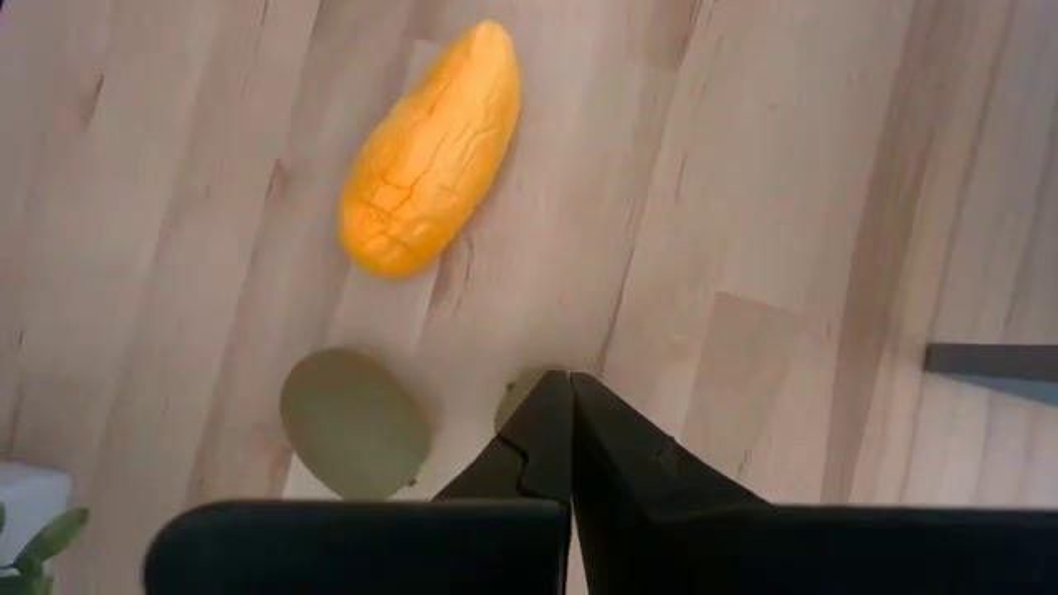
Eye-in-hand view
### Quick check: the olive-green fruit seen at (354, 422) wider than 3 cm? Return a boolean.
True

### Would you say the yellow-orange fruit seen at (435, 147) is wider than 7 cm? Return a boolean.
False

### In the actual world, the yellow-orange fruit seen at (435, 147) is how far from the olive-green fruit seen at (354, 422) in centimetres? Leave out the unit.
11.9

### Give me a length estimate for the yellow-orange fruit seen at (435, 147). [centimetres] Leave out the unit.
11.1

